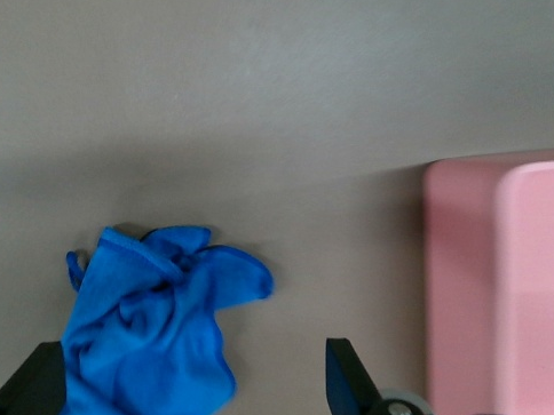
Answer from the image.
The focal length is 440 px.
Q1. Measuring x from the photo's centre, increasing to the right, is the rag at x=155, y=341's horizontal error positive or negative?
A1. negative

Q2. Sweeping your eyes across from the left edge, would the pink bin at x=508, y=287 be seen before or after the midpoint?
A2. after

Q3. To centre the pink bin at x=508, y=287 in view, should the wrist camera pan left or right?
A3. right

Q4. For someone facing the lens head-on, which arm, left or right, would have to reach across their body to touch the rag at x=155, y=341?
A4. left

